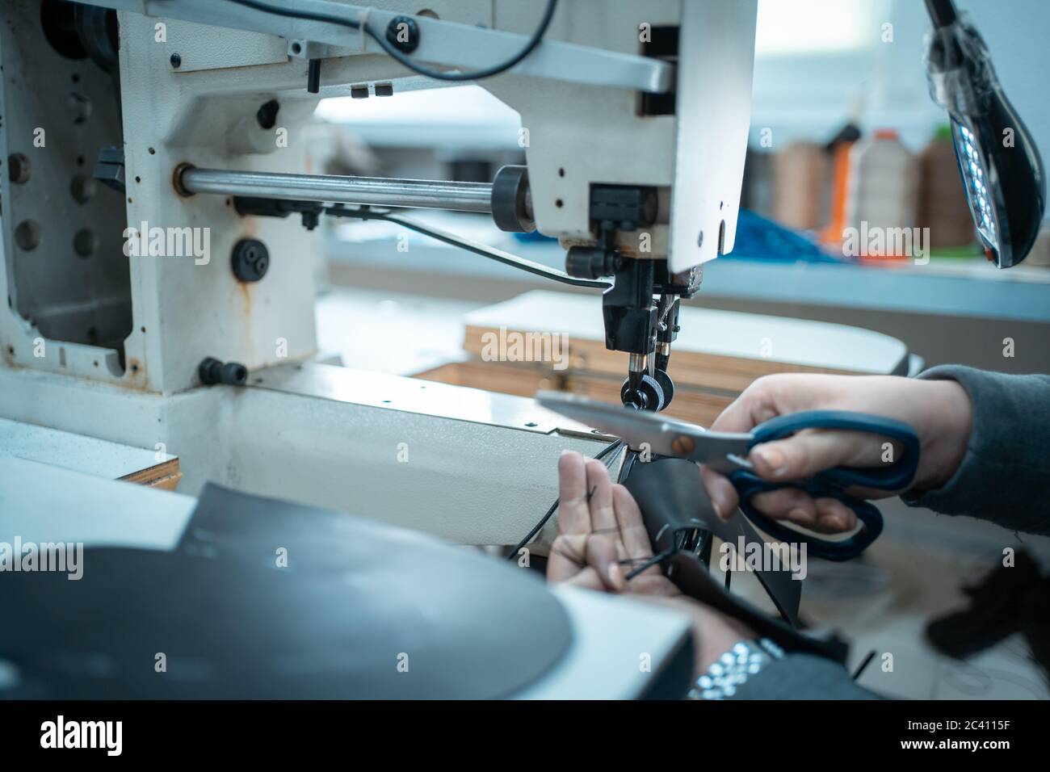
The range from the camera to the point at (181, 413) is 94 centimetres.
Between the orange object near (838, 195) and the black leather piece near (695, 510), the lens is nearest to the black leather piece.
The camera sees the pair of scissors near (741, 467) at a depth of 68 centimetres.
